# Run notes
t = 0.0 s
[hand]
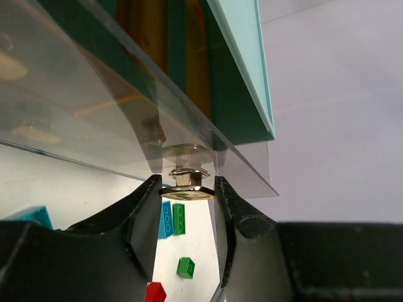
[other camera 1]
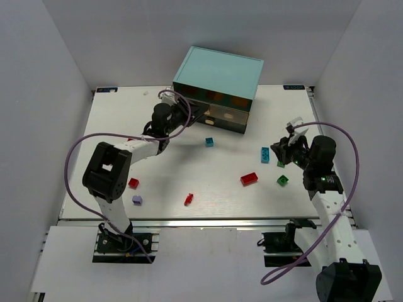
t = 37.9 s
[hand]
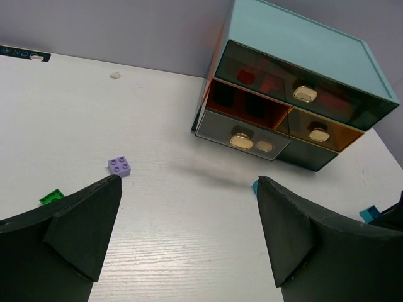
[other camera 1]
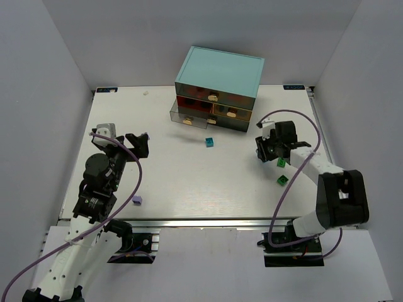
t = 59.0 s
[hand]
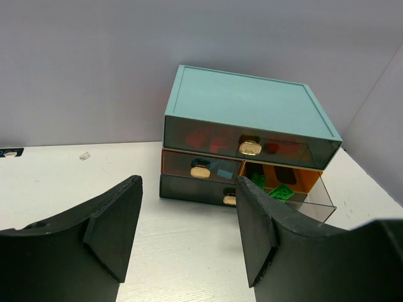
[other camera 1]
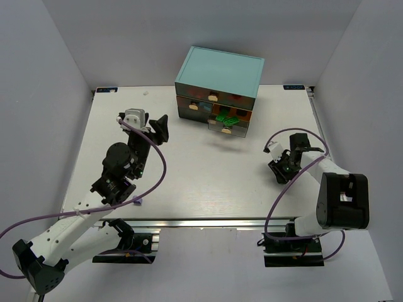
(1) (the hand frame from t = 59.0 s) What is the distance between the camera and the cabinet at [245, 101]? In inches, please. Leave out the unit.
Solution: 20.2
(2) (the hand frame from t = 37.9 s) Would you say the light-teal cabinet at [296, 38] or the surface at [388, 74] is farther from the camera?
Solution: surface at [388, 74]
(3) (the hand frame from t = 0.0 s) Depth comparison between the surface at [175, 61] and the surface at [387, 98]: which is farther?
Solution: surface at [387, 98]
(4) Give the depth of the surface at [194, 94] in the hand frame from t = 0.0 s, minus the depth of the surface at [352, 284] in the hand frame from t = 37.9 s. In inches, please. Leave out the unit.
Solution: 8.4
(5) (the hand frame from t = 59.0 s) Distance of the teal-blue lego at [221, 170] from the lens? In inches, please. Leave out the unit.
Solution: 20.1
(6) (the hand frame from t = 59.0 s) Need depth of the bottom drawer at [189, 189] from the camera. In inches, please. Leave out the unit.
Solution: 22.0
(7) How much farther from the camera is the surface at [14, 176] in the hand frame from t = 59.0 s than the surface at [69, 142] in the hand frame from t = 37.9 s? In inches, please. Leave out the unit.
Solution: 4.2
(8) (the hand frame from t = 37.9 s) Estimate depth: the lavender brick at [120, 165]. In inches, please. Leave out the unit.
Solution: 17.7
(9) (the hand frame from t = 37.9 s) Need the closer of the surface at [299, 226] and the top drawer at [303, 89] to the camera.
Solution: surface at [299, 226]
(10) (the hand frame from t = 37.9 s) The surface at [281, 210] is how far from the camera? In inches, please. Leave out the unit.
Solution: 4.2
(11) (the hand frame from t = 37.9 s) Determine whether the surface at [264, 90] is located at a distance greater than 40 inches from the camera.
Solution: no
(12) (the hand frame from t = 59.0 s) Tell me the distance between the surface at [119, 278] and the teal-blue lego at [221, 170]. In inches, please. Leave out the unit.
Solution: 16.3
